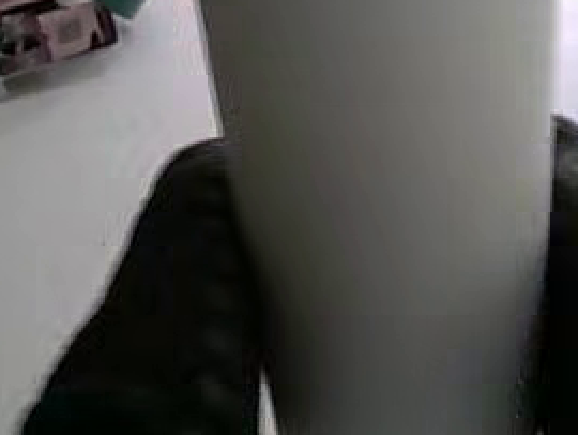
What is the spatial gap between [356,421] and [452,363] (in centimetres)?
1.1

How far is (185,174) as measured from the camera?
0.080 metres

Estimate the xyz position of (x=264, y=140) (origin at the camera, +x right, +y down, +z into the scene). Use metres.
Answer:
(-0.002, -0.006, 0.067)

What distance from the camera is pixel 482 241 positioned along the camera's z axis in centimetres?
6.8

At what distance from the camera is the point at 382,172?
0.064 metres

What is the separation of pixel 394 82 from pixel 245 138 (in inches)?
0.57

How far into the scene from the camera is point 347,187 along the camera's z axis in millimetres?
65

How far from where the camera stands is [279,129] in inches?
2.59

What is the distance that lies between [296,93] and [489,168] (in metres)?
0.016

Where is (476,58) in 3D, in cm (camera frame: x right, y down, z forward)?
(1.3, -1.1, 6.1)

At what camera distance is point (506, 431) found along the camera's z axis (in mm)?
81

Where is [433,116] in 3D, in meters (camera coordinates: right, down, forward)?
(0.010, -0.007, 0.062)

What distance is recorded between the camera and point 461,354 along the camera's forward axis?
0.241 ft

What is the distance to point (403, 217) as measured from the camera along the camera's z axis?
0.066m

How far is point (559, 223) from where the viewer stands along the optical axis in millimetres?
75

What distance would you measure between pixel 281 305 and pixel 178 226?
0.43 inches
